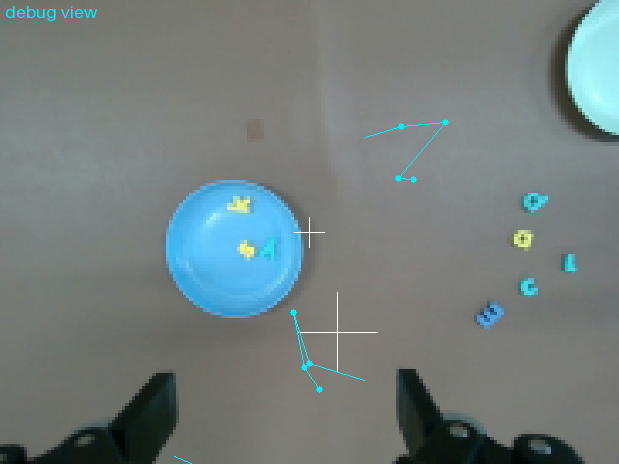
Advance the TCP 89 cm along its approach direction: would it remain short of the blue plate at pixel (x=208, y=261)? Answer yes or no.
no
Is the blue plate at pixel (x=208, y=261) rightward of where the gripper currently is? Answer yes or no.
no
